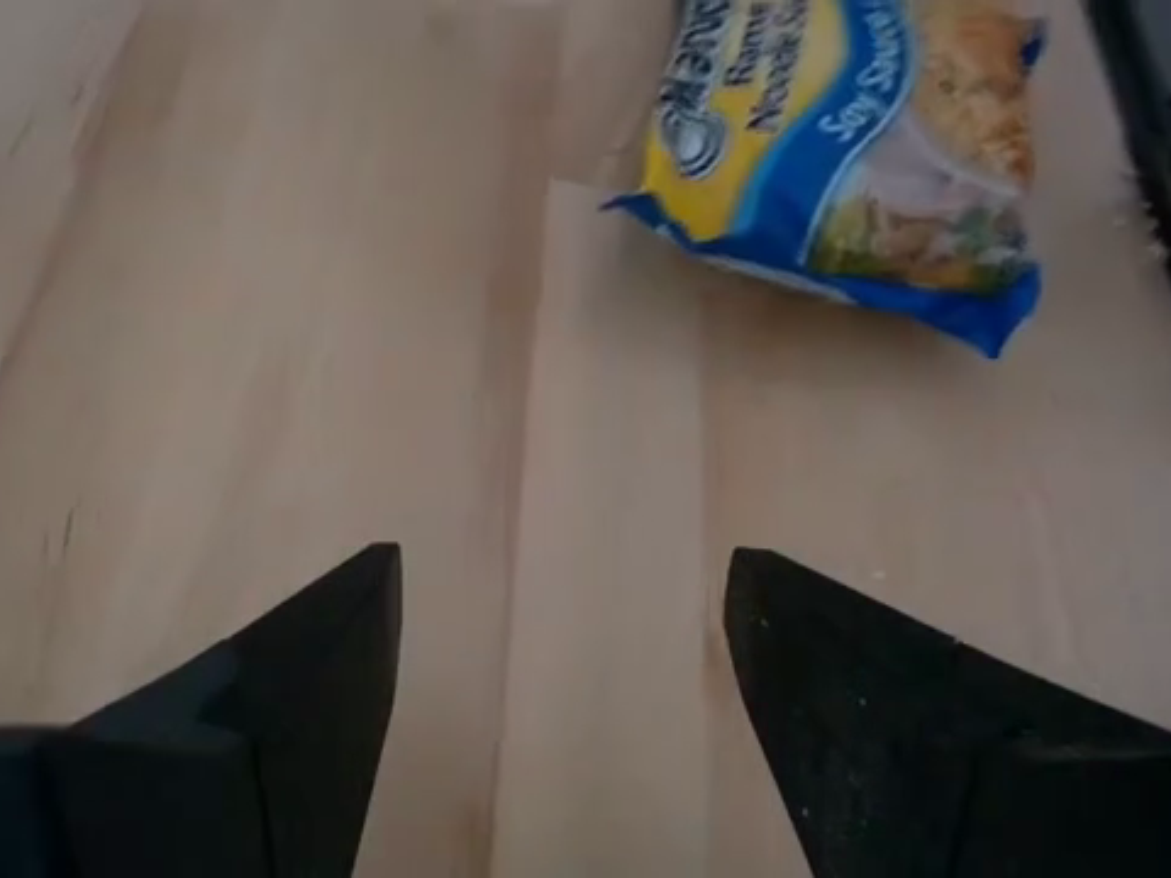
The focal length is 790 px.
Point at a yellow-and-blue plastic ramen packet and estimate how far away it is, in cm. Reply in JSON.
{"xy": [840, 171], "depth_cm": 20.8}
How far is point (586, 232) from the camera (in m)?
0.245
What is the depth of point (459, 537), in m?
0.202
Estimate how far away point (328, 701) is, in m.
0.074
